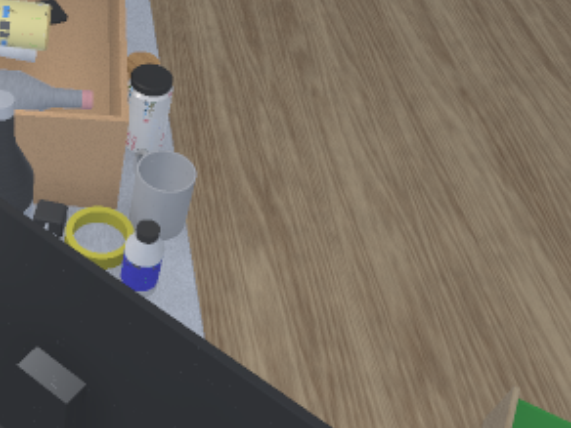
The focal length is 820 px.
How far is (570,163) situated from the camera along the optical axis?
2.702 meters

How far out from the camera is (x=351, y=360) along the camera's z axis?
1.988 m

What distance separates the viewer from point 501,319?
7.207 ft

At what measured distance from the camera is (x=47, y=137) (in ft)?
3.435

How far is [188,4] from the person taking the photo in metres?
2.841

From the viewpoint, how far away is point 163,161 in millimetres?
1145

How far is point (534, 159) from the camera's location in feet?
8.782

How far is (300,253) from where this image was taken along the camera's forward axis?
2.179 metres
